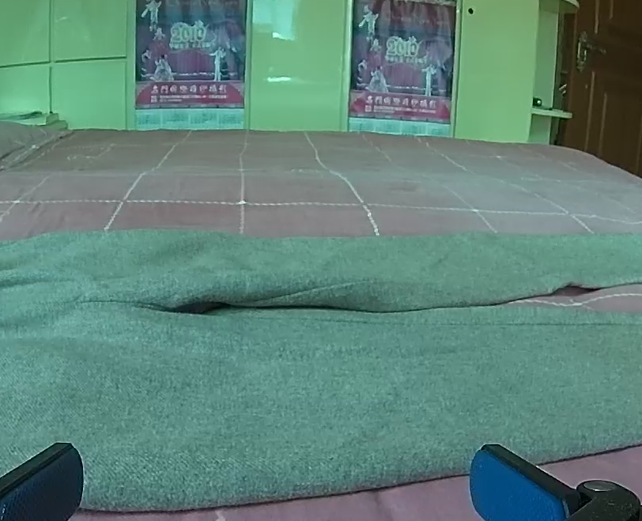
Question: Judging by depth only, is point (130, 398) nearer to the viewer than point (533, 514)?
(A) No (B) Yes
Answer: (A)

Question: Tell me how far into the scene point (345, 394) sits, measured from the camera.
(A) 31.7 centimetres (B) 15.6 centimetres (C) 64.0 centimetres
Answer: (A)

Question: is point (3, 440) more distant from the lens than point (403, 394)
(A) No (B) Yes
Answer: (A)

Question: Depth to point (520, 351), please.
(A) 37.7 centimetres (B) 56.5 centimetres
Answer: (A)

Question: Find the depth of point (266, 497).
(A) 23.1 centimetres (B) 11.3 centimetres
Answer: (A)

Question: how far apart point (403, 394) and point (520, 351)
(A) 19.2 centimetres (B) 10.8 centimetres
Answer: (B)

